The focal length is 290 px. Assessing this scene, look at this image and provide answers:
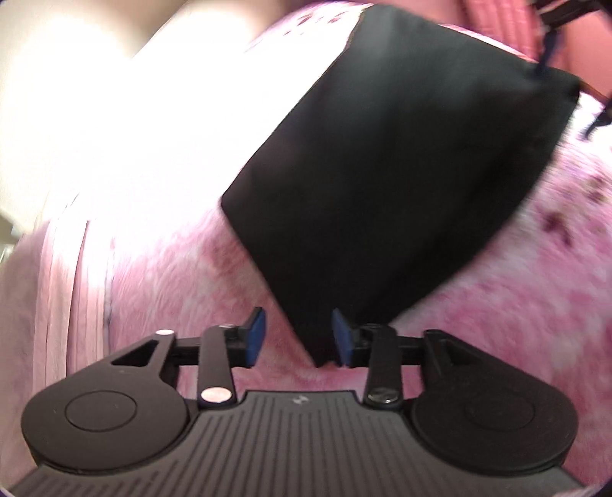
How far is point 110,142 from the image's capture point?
0.770 metres

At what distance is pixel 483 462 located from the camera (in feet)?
0.117

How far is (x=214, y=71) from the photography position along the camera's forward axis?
0.725 meters

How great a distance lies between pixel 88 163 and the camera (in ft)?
2.587

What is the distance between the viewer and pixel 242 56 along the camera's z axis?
2.233ft

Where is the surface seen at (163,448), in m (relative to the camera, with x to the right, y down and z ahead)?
(-0.028, 0.039, 0.042)

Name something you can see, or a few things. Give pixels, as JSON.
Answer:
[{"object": "black folded garment", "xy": [390, 182]}, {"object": "pale pink folded blanket", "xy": [61, 290]}, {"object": "pink floral bedspread", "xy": [183, 290]}]

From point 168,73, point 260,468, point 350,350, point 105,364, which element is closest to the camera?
point 260,468

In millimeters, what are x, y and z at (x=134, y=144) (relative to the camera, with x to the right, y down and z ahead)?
(-582, -376, 800)

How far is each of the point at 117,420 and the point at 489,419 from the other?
0.083 meters

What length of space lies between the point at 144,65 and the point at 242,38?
0.326 metres

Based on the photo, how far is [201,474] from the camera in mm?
38

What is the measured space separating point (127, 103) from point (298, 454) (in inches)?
40.92

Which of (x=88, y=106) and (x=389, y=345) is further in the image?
(x=88, y=106)

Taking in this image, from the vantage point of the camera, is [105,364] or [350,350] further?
[350,350]

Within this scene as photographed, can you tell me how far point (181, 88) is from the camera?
73.3 centimetres

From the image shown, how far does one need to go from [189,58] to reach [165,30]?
5.79 inches

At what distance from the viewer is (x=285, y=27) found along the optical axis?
59.1 centimetres
